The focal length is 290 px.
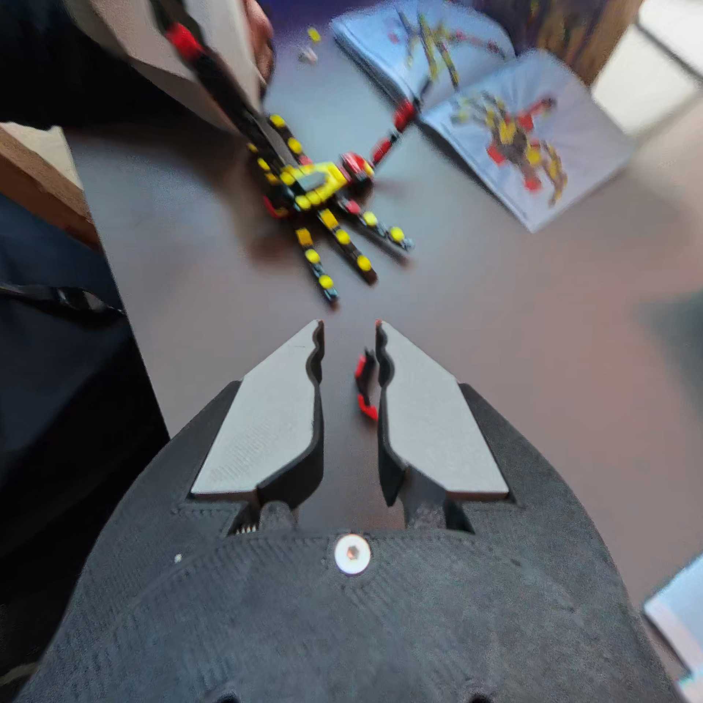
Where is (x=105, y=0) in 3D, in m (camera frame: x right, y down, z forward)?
(-0.124, -0.177, 0.149)

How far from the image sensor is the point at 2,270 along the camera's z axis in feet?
0.708

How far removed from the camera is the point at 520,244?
0.209 meters

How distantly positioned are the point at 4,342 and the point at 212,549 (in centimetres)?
26.1

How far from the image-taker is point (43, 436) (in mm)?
205

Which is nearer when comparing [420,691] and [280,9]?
[420,691]

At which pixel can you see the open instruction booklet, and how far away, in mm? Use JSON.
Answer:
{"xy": [525, 140], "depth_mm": 224}

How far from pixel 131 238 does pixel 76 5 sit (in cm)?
12.7

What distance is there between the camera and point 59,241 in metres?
0.273

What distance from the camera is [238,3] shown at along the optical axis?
14.2 cm

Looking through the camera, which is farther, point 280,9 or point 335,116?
point 280,9

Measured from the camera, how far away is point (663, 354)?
18.2 centimetres

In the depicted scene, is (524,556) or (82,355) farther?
(82,355)

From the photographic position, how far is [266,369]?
100 mm

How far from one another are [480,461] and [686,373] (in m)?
0.203

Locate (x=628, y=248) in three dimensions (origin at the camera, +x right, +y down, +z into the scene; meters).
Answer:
(0.190, -0.071, 0.202)

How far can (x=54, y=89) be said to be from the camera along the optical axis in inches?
9.67

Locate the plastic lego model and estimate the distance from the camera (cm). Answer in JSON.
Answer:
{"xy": [315, 182], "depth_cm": 20.7}

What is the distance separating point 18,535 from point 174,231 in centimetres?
24.9
